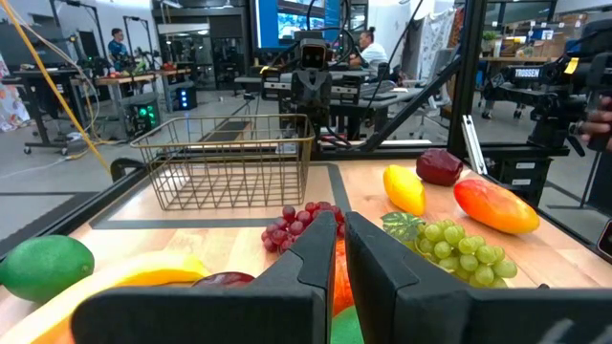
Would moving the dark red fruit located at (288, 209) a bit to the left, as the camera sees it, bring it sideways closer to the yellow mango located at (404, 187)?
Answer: No
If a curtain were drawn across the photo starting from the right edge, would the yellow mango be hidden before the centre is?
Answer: Yes
